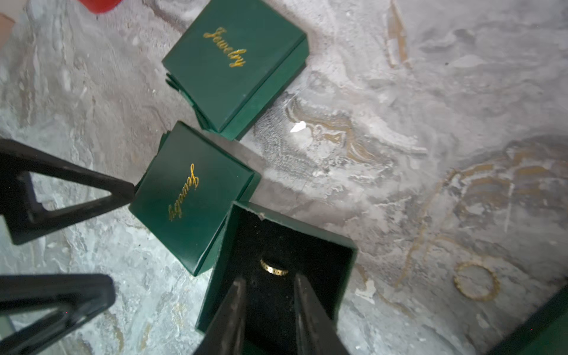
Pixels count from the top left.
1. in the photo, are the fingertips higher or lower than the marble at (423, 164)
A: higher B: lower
B: lower
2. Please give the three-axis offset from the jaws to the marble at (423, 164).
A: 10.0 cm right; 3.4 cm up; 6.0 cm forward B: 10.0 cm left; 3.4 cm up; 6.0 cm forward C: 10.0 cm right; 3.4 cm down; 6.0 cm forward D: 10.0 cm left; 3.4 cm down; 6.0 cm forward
A: 10.0 cm right; 3.4 cm up; 6.0 cm forward
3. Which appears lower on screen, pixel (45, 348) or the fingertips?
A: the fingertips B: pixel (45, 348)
B: pixel (45, 348)
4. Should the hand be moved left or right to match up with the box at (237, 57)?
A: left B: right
A: left
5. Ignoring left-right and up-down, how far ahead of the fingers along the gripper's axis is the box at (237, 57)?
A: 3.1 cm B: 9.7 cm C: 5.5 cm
B: 9.7 cm
